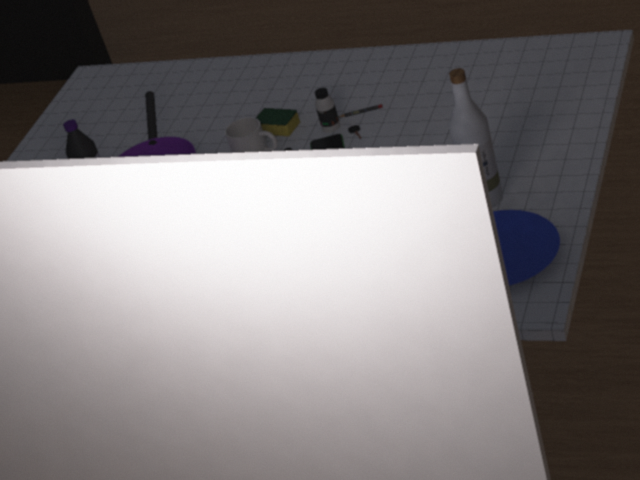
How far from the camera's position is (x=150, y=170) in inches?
80.02

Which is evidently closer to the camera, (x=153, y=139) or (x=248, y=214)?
(x=248, y=214)

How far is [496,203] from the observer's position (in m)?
2.731

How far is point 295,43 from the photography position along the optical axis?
515.2 centimetres

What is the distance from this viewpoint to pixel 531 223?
8.667 ft

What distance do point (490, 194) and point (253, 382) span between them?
70.6 cm

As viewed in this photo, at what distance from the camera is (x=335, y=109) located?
3.085 m

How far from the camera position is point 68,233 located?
2172mm

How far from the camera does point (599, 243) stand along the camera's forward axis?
12.453 feet

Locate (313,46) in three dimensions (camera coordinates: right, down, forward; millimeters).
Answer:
(-24, -721, 5099)

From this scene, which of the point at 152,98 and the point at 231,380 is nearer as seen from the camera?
the point at 231,380

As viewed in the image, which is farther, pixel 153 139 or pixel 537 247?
pixel 153 139

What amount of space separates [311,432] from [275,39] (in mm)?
3104

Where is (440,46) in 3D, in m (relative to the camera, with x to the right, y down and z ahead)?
(0.289, -0.464, 3.285)

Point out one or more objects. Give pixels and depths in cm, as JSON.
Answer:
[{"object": "sponge", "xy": [279, 121], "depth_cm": 312.4}]

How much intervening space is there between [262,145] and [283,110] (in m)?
0.135

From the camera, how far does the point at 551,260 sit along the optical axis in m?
2.534

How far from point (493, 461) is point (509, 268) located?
0.460 metres
